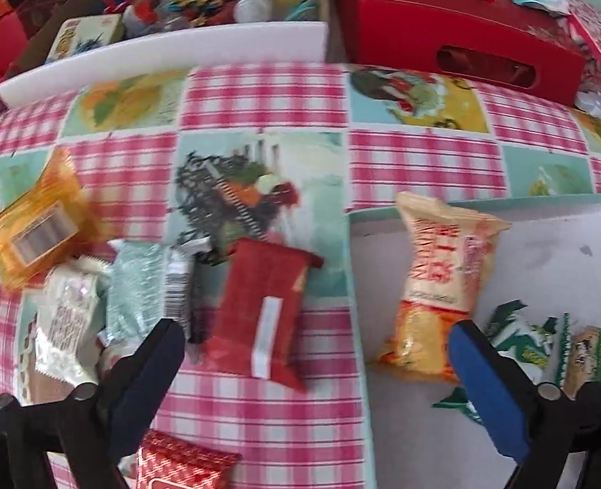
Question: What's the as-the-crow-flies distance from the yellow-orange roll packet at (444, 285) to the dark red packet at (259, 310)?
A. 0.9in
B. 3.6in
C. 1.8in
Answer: B

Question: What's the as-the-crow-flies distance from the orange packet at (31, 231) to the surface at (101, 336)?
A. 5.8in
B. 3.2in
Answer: B

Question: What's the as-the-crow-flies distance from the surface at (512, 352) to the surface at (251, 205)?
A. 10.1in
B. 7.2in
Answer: B

